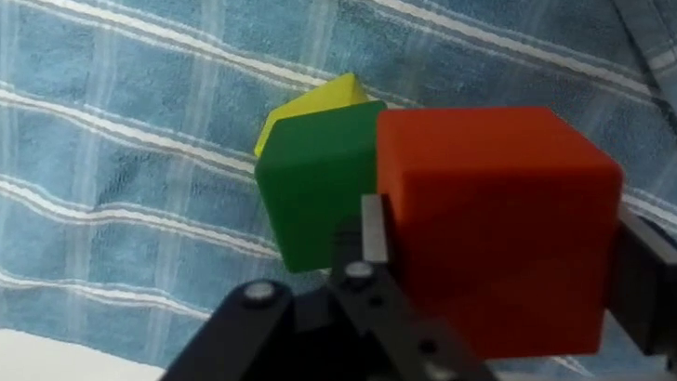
Between the surface at column 505, row 65 and the green block at column 317, row 178, which is nearer the lens?
Options: the green block at column 317, row 178 | the surface at column 505, row 65
the green block at column 317, row 178
How much greater is the camera distance to the surface at column 222, row 211 than to the surface at column 506, row 206?
Options: 223 mm | 411 mm
223 mm
What distance is the red block at column 499, row 143 from the camera at?
Options: 107 mm | 153 mm
153 mm
How far is the surface at column 640, row 198 from me, looking through this camera?
Options: 334 mm | 132 mm | 210 mm
334 mm
How far from the camera would you say the surface at column 119, row 108 is?
Options: 219 mm | 144 mm | 332 mm | 504 mm
332 mm
Of the two, the surface at column 173, row 168 and the surface at column 232, row 362, which is closest to the camera?
Options: the surface at column 173, row 168 | the surface at column 232, row 362
the surface at column 232, row 362
Estimate the true distance between the surface at column 232, row 362 and the green block at column 317, row 178.
Options: 201 mm | 136 mm | 435 mm | 295 mm
136 mm
